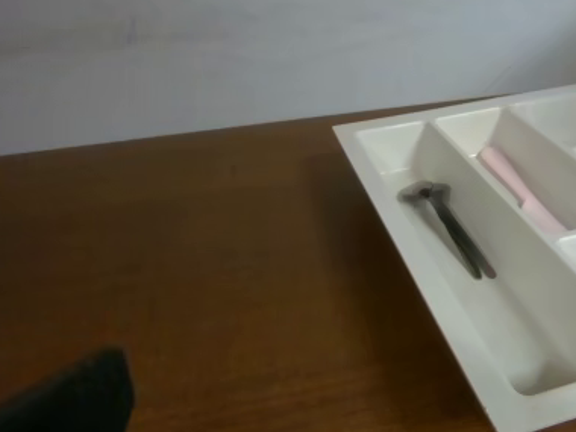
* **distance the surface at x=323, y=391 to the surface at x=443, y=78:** 45.7 centimeters
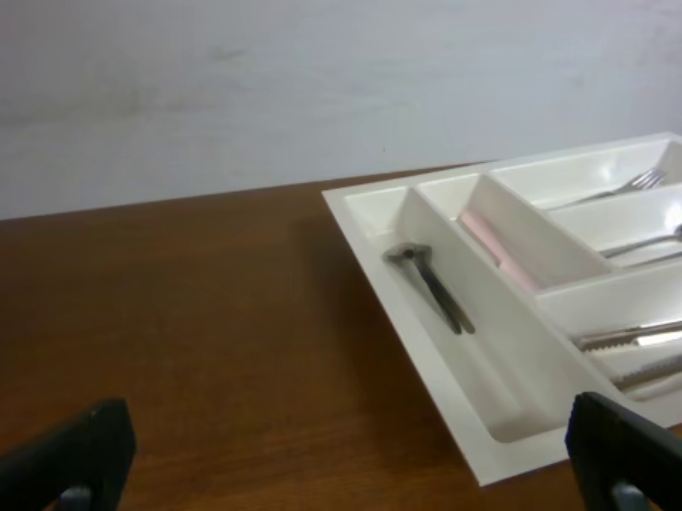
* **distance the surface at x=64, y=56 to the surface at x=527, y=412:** 58.5 centimeters
